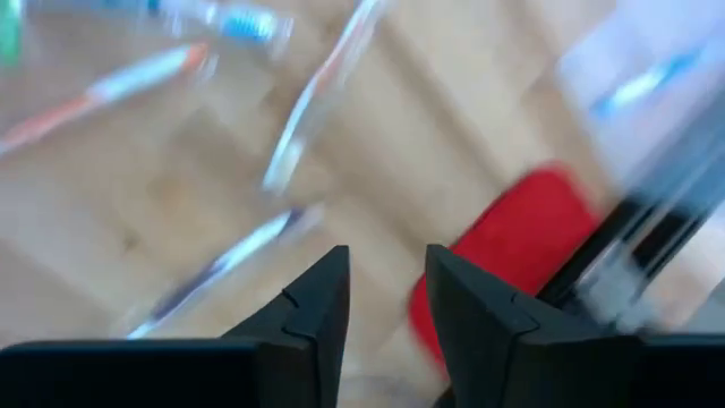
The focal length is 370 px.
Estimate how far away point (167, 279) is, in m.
0.238
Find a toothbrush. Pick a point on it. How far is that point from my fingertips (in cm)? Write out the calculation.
Where the fingertips would meet: pixel (396, 263), depth ≈ 10.9 cm
Toothbrush: pixel (323, 88), depth ≈ 23.9 cm
Ahead = object depth − fingertip depth = 23.9 − 10.9 = 13.0 cm
Right of the fingertips ≈ -3.5 cm
Down from the fingertips ≈ -9.1 cm
Total distance = √(ahead² + right² + down²) = √(13.0² + (-3.5)² + (-9.1)²) = 16.2 cm
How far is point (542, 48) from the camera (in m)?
0.284
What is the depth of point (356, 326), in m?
0.283
